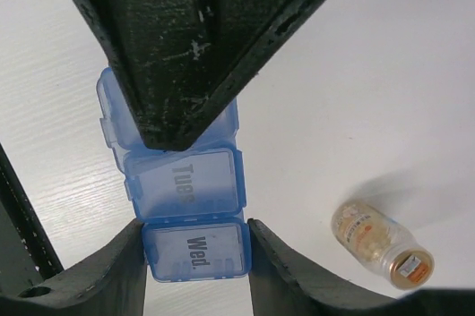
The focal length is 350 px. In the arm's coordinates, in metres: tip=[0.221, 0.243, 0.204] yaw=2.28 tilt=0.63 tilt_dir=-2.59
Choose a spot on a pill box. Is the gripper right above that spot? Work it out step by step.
Pill box: pixel (206, 250)
Spot straight below the gripper: (198, 224)
Offset right in the picture ≈ 0.001 m
Offset up in the picture ≈ -0.002 m
Picture right, in the arm's axes = (cos(yaw), sin(yaw)) = (cos(2.28), sin(2.28)) = (-0.651, 0.759)
Picture up, in the arm's axes = (-sin(yaw), cos(yaw)) = (-0.759, -0.651)
Move = offset right × picture right + offset up × picture up = 0.001 × (-0.651, 0.759) + (-0.002) × (-0.759, -0.651) = (0.001, 0.002) m
New position = tip + move = (0.221, 0.243) + (0.001, 0.002) = (0.222, 0.245) m
Length of the move = √(0.001² + 0.002²) = 0.002 m
Lined up (within 0.02 m)? 0.002 < 0.02, so yes
